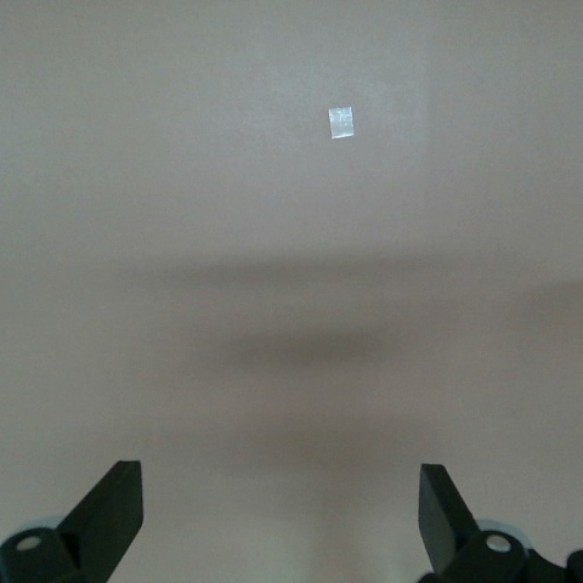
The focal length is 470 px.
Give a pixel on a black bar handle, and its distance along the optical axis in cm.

Not visible

